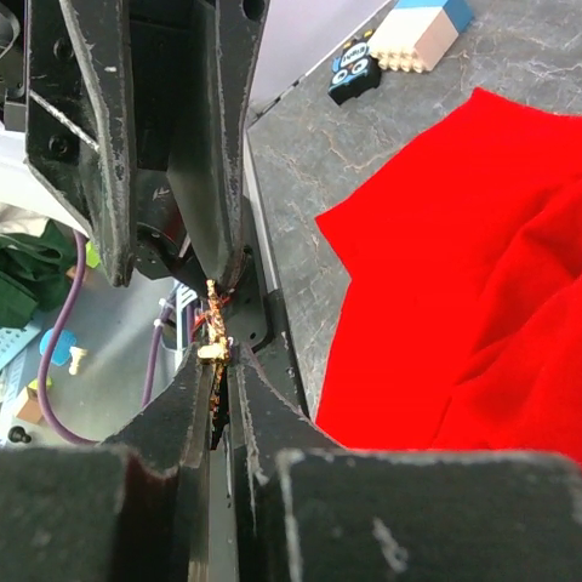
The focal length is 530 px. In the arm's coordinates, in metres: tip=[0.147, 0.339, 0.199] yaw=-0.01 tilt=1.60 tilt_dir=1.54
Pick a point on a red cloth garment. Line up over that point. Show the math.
Red cloth garment: at (537, 239)
Where the gripper would land: (464, 504)
Offset right in the image ≈ 0.079 m
Offset up in the image ≈ 0.115 m
Image right, in the arm's axes = (cos(yaw), sin(yaw)) = (cos(-0.01), sin(-0.01)) = (1.000, -0.010)
Image up, in the arm's axes = (-sin(yaw), cos(yaw)) = (0.010, 1.000)
Move = offset right × image right + offset up × image up = 0.079 × (1.000, -0.010) + 0.115 × (0.010, 1.000) = (0.080, 0.114) m
New position = tip + move = (0.147, 0.339) + (0.080, 0.114) = (0.227, 0.453) m
Length of the move = √(0.080² + 0.114²) = 0.139 m
Lined up to begin with (within 0.02 m)? 0.139 ≥ 0.02, so no
